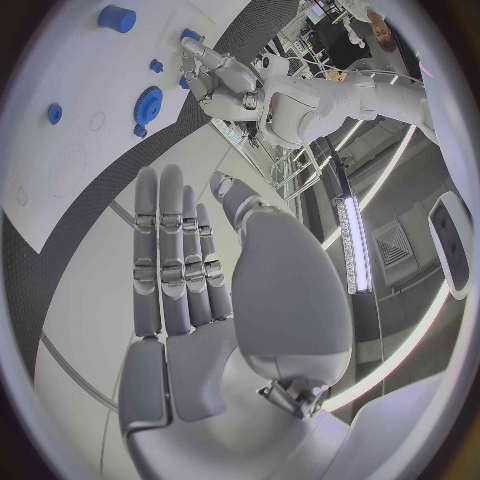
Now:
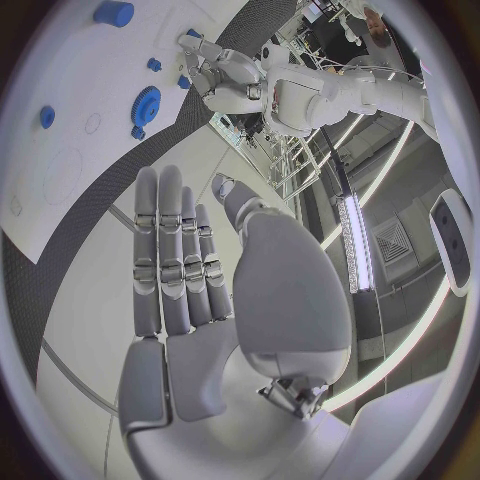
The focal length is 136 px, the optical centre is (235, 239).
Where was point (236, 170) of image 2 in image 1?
[237, 169]
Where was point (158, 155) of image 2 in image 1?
[159, 153]
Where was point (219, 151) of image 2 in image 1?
[220, 150]
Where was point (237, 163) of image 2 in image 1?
[238, 162]
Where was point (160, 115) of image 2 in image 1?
[162, 114]
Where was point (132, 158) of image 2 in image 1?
[134, 155]
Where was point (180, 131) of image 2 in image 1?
[181, 130]
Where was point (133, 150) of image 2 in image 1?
[135, 147]
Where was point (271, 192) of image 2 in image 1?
[272, 192]
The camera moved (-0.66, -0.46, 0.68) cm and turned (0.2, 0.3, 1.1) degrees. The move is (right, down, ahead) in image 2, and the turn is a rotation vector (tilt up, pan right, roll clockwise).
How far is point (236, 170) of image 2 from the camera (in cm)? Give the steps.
Same point in image 1: (237, 169)
Lens distortion: too large to triangulate
Depth by eye: about 117.9 cm
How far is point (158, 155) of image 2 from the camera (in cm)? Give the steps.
Same point in image 1: (159, 153)
Lens distortion: too large to triangulate
Depth by eye: about 33.3 cm
